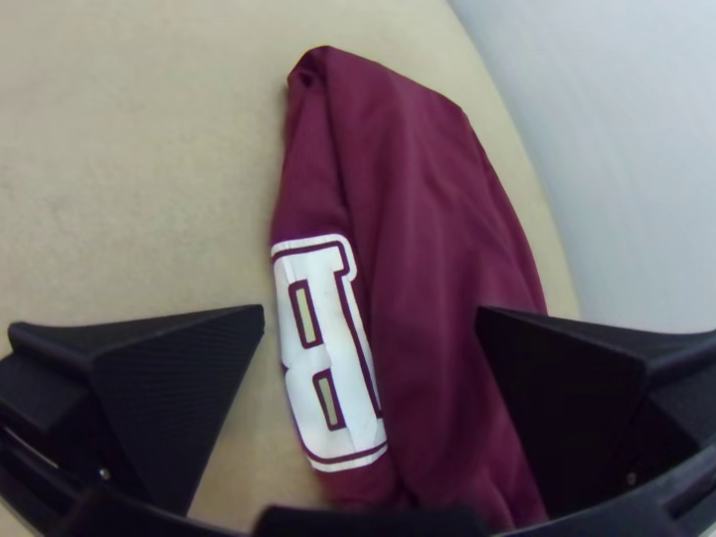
If I'm looking through this camera, how far away is the spot at (298, 257)? Roughly is fine.
Answer: 0.13 m
camera to the spot at (464, 355) distance pls
Roughly is fine.
Answer: 0.14 m
So how far away from us is the spot at (266, 410) in this picture? Roughly is fine.
Answer: 0.12 m
Which is at less depth: the spot at (476, 150) or the spot at (229, 253)?
Answer: the spot at (229, 253)
Checking: how far is the spot at (255, 317) from my camera right now? Roughly is fine.
Answer: 0.10 m
Give me the depth of the spot at (555, 374). Roughly is fine.
Answer: 0.06 m
Calculate the distance from the spot at (464, 355) to the spot at (255, 317). Roughly is fine.
Answer: 0.09 m
Between the spot at (266, 410) and the spot at (555, 374), how far is it? Roughly is fine.
Answer: 0.10 m
